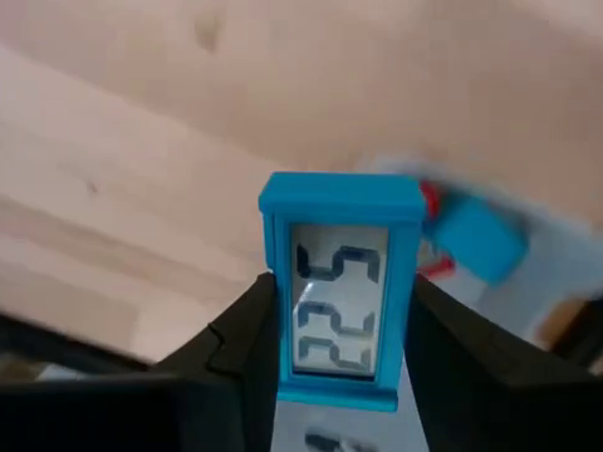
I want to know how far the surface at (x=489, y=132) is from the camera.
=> The scene depth at the surface at (x=489, y=132) is 0.252m.
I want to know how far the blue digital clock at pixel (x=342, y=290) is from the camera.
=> The blue digital clock at pixel (x=342, y=290) has a depth from the camera of 0.098m.
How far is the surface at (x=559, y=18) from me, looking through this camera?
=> Measured from the camera, the surface at (x=559, y=18) is 0.228m away.
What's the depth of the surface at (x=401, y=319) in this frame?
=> The camera sees the surface at (x=401, y=319) at a depth of 0.096m.
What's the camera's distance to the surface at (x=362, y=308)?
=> As far as I can tell, the surface at (x=362, y=308) is 0.099m from the camera.
